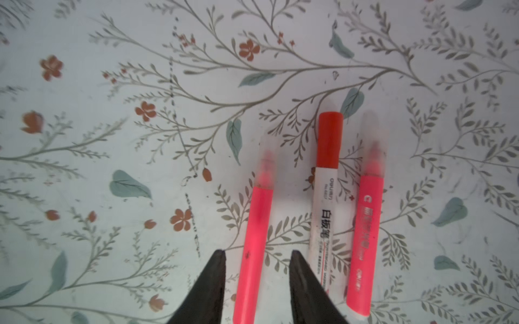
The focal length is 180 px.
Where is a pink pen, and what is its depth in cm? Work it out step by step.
Location: (258, 213)
Endpoints: (246, 232), (266, 236)
Apparent size = √((266 - 246)² + (236 - 232)²) = 20 px
Actual size ≈ 1.5 cm
Distance from the camera = focal length × actual size / apparent size = 180 × 1.5 / 20 = 13.5 cm
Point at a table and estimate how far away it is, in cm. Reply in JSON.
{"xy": [112, 139], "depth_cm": 13.5}
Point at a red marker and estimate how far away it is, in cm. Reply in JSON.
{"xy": [325, 213], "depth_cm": 12.7}
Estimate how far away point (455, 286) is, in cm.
14.8
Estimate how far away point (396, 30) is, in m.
0.149
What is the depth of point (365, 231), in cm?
13.0
